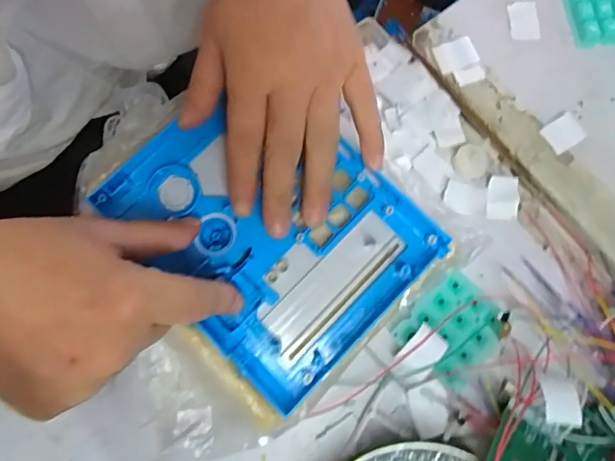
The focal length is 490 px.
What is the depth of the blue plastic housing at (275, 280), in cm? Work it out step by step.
Edges: (158, 131), (366, 338)
Real size ≈ 17.1 cm
Size in pixels = √((366 - 158)² + (338 - 131)²) = 293 px
Depth = focal length · real size / size in pixels = 490 · 17.1 / 293 = 28.6 cm
